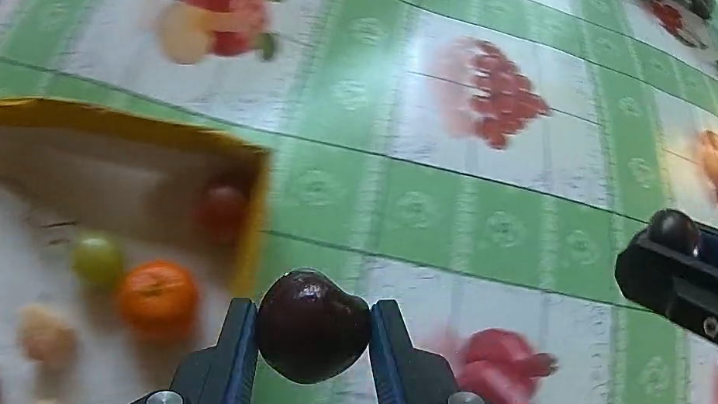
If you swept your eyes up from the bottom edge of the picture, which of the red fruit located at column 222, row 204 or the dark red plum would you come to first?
The dark red plum
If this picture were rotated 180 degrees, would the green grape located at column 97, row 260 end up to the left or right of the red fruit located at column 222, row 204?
Right
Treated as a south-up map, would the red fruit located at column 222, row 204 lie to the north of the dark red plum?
No
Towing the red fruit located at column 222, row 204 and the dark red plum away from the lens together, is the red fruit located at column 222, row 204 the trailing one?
No
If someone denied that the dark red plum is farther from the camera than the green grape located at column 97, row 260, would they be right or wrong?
Right
